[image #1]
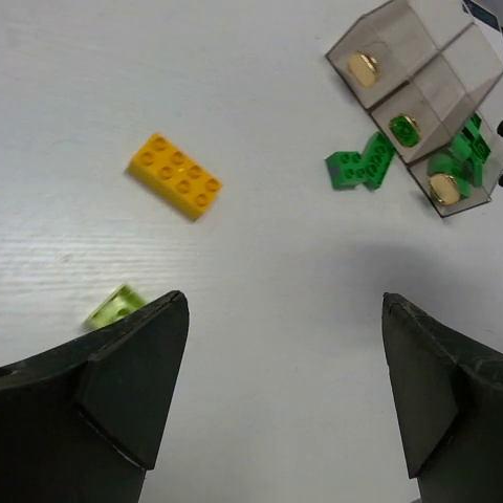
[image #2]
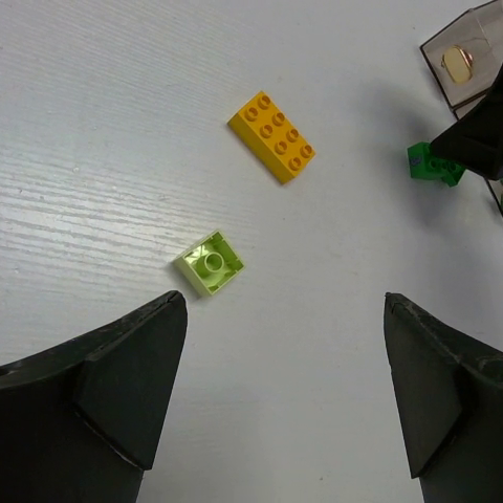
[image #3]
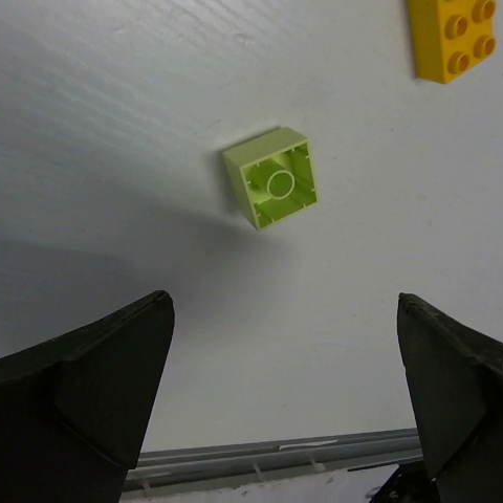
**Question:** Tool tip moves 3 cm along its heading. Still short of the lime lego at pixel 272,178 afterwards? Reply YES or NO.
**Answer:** YES.

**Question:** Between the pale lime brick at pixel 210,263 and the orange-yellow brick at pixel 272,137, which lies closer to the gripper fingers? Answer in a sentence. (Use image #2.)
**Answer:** The closer one is the pale lime brick.

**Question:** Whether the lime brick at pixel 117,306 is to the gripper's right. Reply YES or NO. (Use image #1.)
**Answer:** NO.

